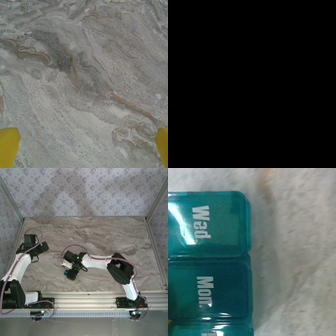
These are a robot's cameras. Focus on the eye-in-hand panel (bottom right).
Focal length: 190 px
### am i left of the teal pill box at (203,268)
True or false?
false

